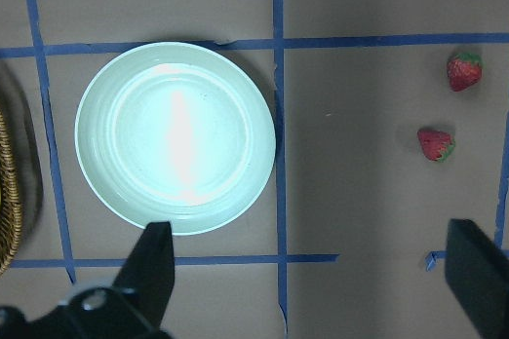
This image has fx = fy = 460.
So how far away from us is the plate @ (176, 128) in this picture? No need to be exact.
46 cm, roughly.
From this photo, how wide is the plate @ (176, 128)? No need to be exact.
Around 20 cm, I'd say.
